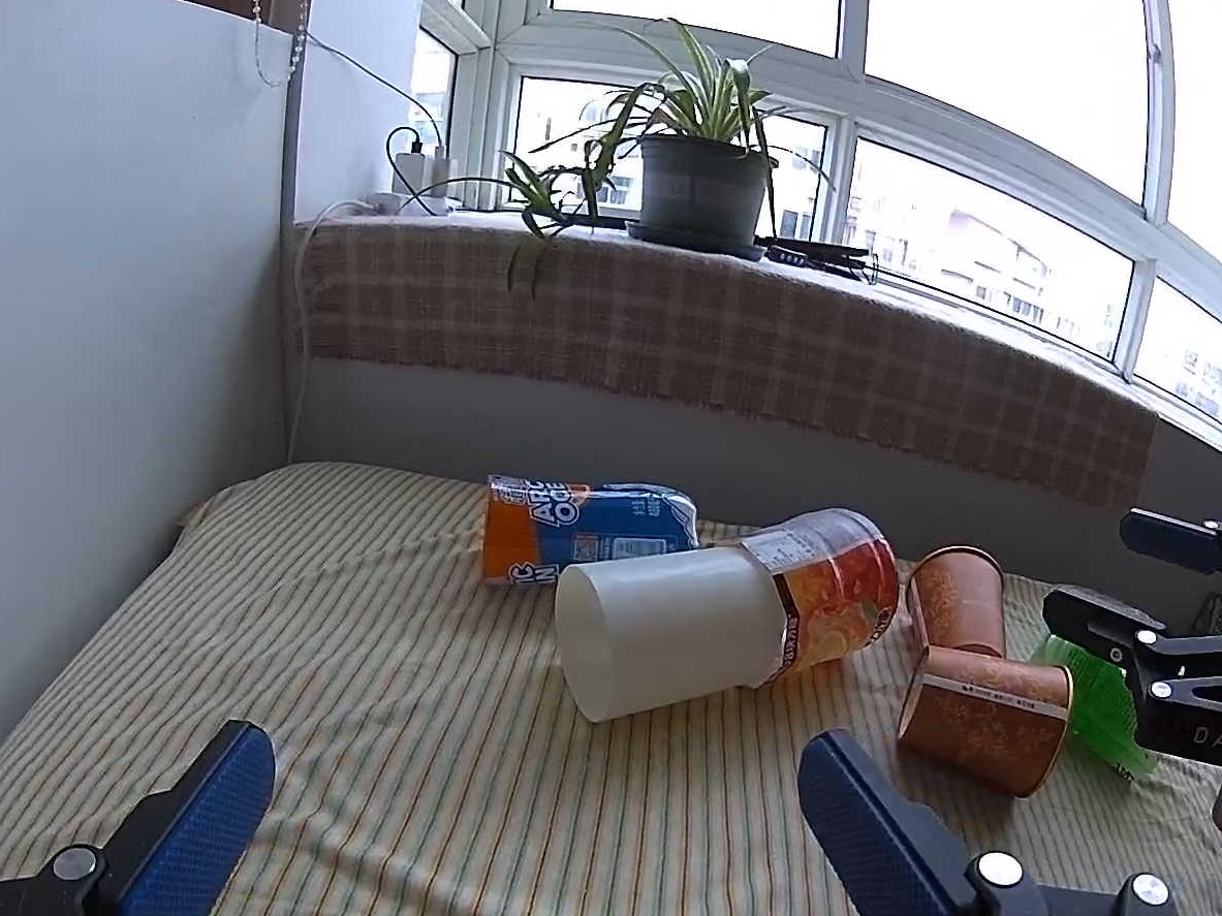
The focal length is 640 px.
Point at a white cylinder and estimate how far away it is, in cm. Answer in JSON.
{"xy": [651, 631], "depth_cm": 26.3}
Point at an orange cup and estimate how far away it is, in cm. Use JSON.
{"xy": [983, 716], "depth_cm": 23.9}
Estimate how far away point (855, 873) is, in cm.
8.0
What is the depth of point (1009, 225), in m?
0.96
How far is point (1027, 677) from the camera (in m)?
0.24
